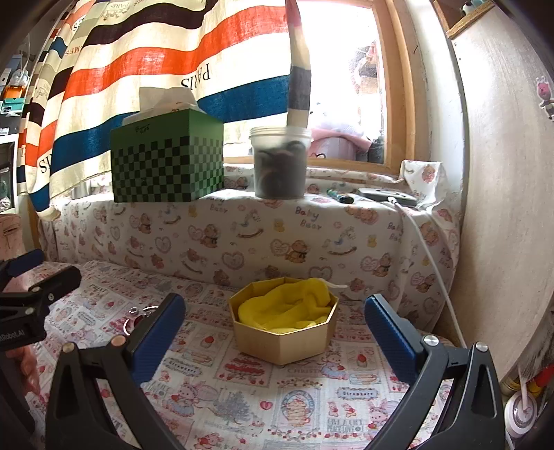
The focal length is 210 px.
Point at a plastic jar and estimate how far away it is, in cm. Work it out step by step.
Position in the image: (279, 149)
Opposite edges: (254, 162), (306, 162)
Size in pixels = 306 - 254 = 52 px
Actual size ≈ 7.5 cm
Distance = focal length * actual size / size in pixels = 210 * 7.5 / 52 = 30.3 cm
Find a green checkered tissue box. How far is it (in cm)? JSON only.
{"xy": [168, 156], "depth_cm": 25.7}
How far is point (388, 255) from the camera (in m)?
0.281
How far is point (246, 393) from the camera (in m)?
0.150
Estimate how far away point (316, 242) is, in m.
0.286
